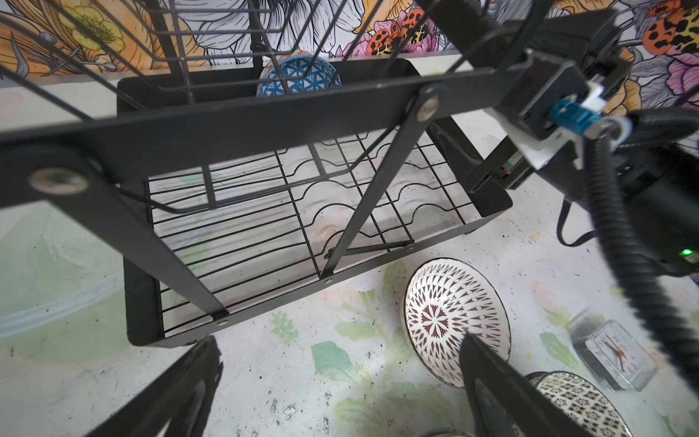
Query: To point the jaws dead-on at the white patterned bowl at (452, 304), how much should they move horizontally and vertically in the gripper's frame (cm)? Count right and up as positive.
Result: 13.8, -13.9
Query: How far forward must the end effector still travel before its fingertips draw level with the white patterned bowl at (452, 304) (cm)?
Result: 15.4
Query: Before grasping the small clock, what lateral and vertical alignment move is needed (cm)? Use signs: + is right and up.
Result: 33.4, -19.2
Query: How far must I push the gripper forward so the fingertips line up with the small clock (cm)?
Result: 12.9
